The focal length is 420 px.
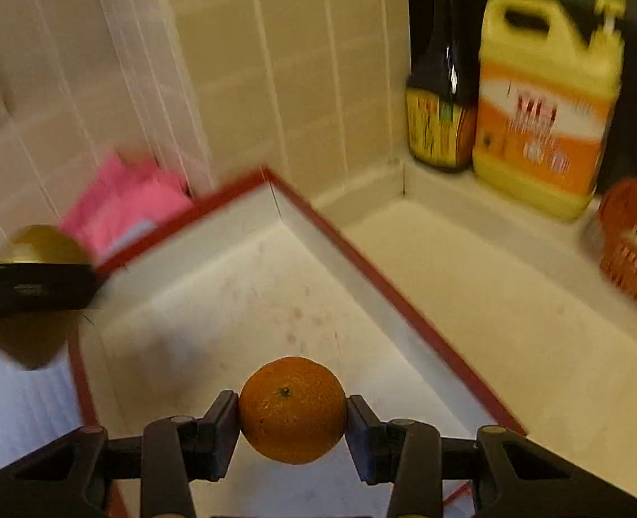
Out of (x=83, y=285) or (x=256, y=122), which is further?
(x=256, y=122)

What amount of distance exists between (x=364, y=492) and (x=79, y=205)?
0.448 meters

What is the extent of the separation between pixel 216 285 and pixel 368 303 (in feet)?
0.463

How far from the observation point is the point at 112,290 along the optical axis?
1.120 ft

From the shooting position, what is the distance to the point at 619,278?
31.7 centimetres

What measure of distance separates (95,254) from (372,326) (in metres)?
0.328

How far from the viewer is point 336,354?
302mm

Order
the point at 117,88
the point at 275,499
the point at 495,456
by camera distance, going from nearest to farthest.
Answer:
the point at 495,456, the point at 275,499, the point at 117,88

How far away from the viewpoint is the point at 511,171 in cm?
40.2

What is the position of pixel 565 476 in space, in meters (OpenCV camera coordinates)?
(0.048, 0.040, 0.062)

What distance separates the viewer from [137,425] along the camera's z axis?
0.926ft

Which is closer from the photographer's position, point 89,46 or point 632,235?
point 632,235

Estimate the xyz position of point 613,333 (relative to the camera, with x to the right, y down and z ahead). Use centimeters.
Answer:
(29.2, 6.4, 33.5)

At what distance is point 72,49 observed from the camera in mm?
365

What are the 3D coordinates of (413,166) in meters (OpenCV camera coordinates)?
(0.115, -0.113, 0.492)

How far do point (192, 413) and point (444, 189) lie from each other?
1.171 feet

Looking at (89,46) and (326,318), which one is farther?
(89,46)

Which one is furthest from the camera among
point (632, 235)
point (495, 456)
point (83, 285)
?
point (632, 235)

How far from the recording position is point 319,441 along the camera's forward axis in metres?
0.115

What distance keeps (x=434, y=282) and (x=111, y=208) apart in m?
0.373

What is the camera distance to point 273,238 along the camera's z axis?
0.391 m

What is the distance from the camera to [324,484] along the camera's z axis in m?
0.242

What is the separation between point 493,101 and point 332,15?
0.576ft
